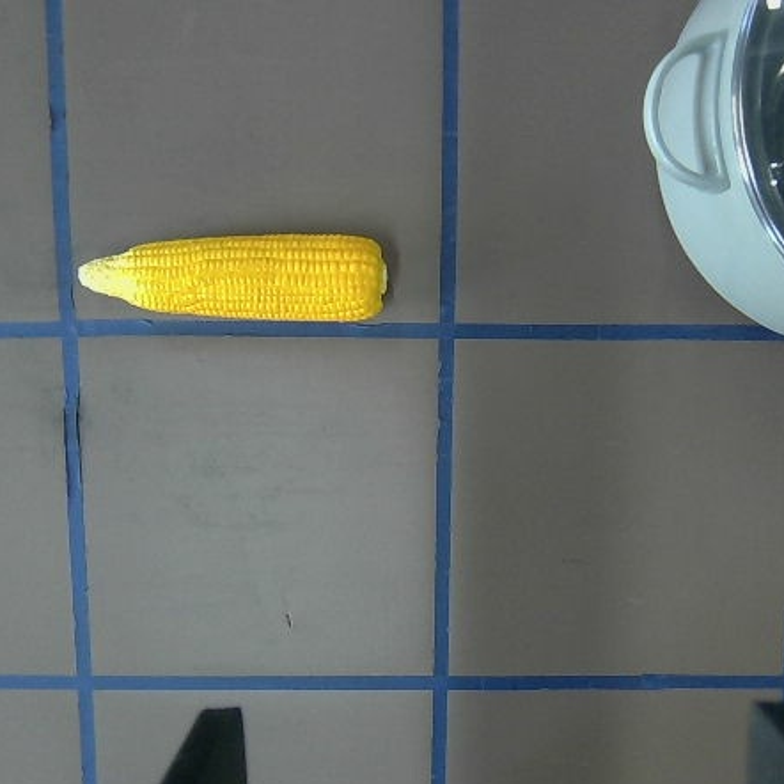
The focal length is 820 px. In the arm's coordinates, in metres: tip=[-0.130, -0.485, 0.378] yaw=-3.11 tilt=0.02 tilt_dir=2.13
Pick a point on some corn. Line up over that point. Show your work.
Corn: at (275, 275)
Where the gripper would land: (437, 443)
Error right in the picture ≈ -0.094 m
Error up in the picture ≈ 0.106 m
Picture right, in the arm's axes = (cos(yaw), sin(yaw)) = (cos(-3.11), sin(-3.11)) = (-1.000, -0.032)
Picture up, in the arm's axes = (-sin(yaw), cos(yaw)) = (0.032, -1.000)
Move = error right × picture right + error up × picture up = -0.094 × (-1.000, -0.032) + 0.106 × (0.032, -1.000) = (0.097, -0.103) m
New position = tip + move = (-0.130, -0.485) + (0.097, -0.103) = (-0.033, -0.588) m
Length of the move = √(0.097² + (-0.103)²) = 0.141 m
Lined up already (within 0.02 m)? 0.141 ≥ 0.02, so no
